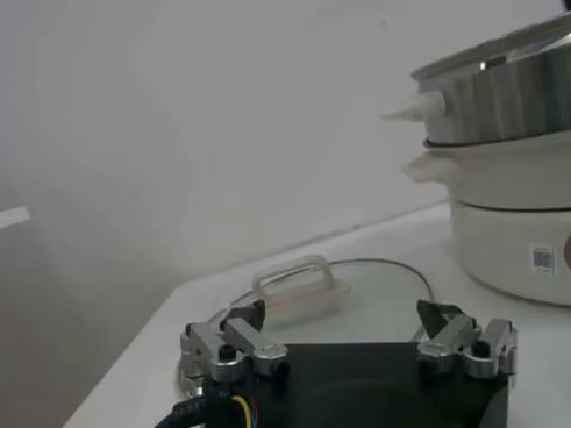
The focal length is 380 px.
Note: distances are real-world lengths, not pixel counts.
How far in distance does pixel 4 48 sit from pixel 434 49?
0.704 m

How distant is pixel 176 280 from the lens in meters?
0.745

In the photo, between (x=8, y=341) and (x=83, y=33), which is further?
(x=8, y=341)

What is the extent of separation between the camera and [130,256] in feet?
2.420

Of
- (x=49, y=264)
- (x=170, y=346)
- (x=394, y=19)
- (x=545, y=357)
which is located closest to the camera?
(x=545, y=357)

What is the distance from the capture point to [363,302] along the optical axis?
1.388 ft

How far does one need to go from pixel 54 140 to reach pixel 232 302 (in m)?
0.430

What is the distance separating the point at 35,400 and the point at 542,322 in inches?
37.13

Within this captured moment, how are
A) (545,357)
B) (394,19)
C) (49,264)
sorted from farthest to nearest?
(49,264), (394,19), (545,357)

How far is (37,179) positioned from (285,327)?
1.799 feet

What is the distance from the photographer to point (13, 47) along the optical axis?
2.163ft

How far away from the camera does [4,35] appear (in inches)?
25.83

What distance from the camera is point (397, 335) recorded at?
342 millimetres

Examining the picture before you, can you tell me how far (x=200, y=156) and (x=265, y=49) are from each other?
212mm

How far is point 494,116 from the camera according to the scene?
0.274m

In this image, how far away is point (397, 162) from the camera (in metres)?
0.670

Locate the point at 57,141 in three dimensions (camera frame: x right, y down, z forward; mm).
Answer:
(-389, -124, 693)

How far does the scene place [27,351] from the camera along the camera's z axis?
2.616 feet

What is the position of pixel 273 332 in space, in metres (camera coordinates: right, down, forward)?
(-0.012, 0.132, 0.431)

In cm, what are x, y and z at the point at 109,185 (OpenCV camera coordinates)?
(-30.8, -5.0, 70.7)

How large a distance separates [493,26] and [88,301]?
88.4 cm

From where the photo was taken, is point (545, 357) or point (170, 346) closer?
point (545, 357)

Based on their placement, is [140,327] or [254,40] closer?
[254,40]
